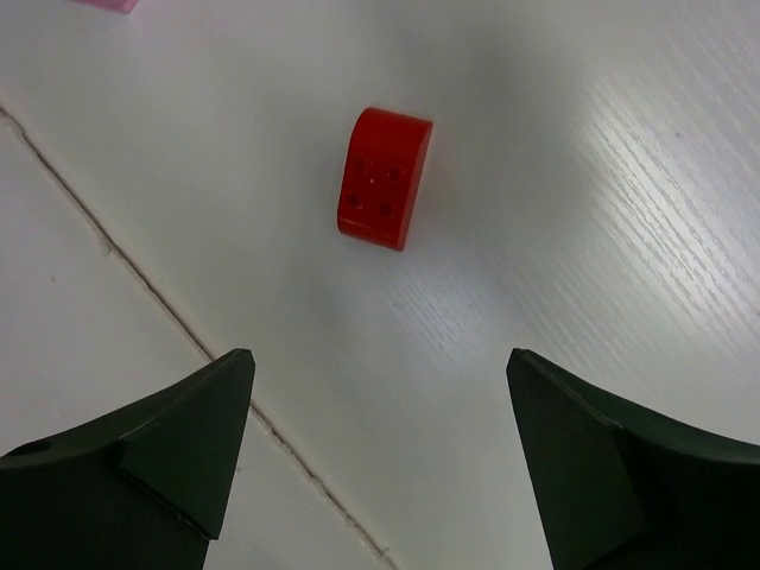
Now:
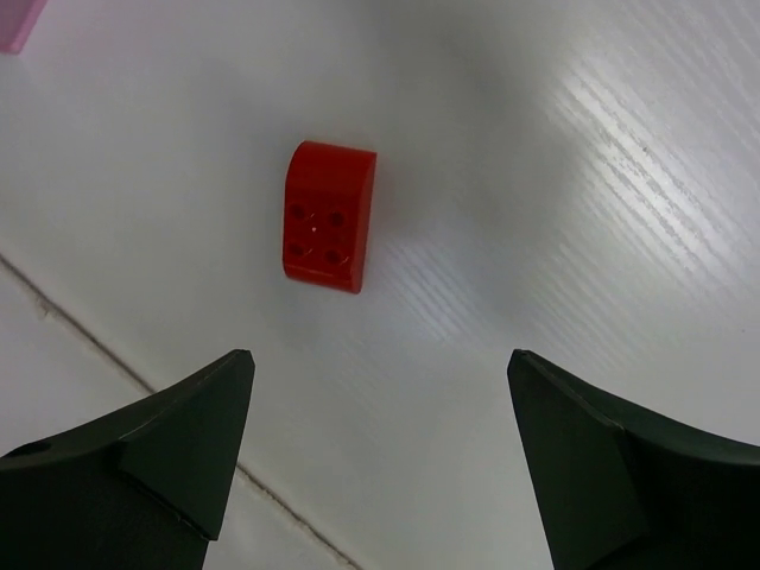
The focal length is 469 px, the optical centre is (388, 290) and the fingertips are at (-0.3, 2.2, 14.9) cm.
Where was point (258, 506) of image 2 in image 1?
[277, 458]
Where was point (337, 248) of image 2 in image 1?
[390, 201]
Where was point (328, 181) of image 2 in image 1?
[388, 140]
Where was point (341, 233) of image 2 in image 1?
[395, 187]
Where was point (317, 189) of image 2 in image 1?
[377, 148]
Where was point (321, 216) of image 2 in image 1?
[379, 170]
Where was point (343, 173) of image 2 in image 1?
[401, 137]
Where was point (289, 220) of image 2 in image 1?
[349, 172]
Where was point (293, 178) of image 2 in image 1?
[357, 138]
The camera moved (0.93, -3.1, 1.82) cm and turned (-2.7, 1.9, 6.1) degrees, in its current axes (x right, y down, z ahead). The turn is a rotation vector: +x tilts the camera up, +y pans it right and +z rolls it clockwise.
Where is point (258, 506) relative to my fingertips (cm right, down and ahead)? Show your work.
Match in image 1: (277, 458)
Lens distortion: small
Corrected for the turn = (277, 458) rotated by (2.7, -1.9, -6.1) degrees = (280, 446)
Shift in y = 446 − 506 = -60 px
Pixels from centre = 446 − 290 = 156 px
Depth = (focal length × move down − pixels from centre × move ahead) ÷ shift = (469 × (-3.1) − 156 × 1.82) ÷ (-60) = (-1453.9 − 283.92) ÷ (-60) = -1737.82 ÷ (-60) = 29.0 cm
Right of the camera ≈ -8.2 cm
Down from the camera ≈ 13.5 cm
From the fingertips = (right, down, depth) − fingertips = (-8.2, 13.5, 29.0) − (-0.3, 2.2, 14.9) = (-7.9, 11.3, 14.1) cm
Would the fingertips close on that exact spot? no
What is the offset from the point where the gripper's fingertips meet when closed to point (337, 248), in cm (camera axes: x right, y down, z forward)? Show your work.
Match in image 1: (390, 201)
Lens distortion: small
Corrected for the turn = (390, 201) rotated by (2.7, -1.9, -6.1) degrees = (364, 179)
Shift in y = 179 − 248 = -69 px
Pixels from centre = 179 − 290 = -111 px
Depth = (focal length × move down − pixels from centre × move ahead) ÷ shift = (469 × (-3.1) − (-111) × 1.82) ÷ (-69) = (-1453.9 − (-202.02)) ÷ (-69) = -1251.88 ÷ (-69) = 18.1 cm
Right of the camera = (x − centre x) × depth ÷ focal length = (337 − 388) × 18.1 ÷ 469 = -2.0 cm
Down from the camera = (y − centre y) × depth ÷ focal length = (248 − 290) × 18.1 ÷ 469 = -1.6 cm
From the fingertips = (right, down, depth) − fingertips = (-2.0, -1.6, 18.1) − (-0.3, 2.2, 14.9) = (-1.7, -3.8, 3.2) cm
Would the fingertips close on that exact spot? no
